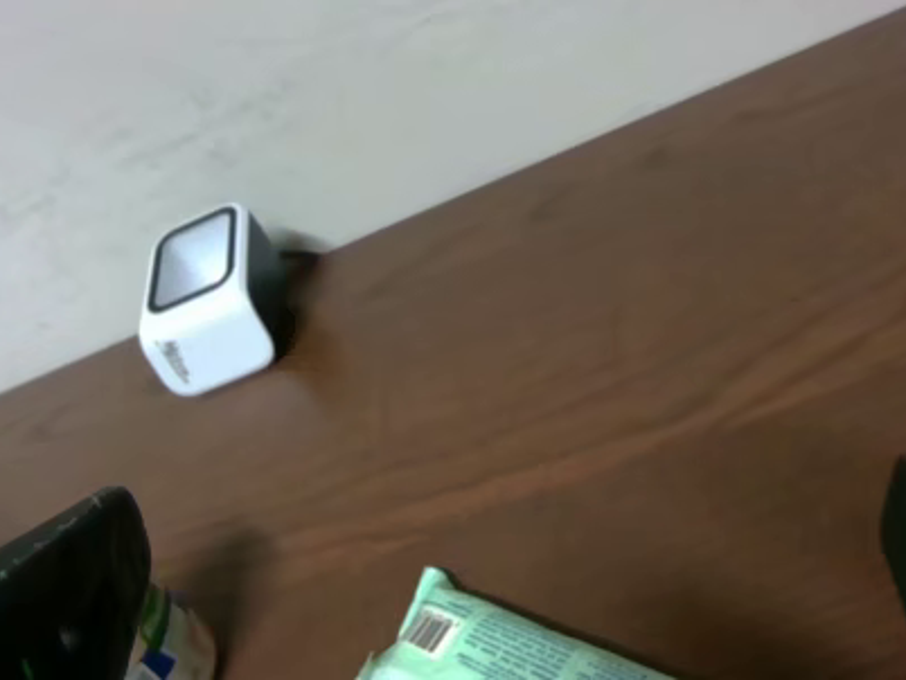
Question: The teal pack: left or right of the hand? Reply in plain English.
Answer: The teal pack is positioned to the gripper's left.

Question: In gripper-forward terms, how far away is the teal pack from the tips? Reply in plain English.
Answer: Measured along the approach axis, the fingertips are short of the teal pack by 0.102 metres.

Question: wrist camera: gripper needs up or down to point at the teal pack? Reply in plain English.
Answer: To point straight at the teal pack, the robot's hand shifts in its camera picture down.

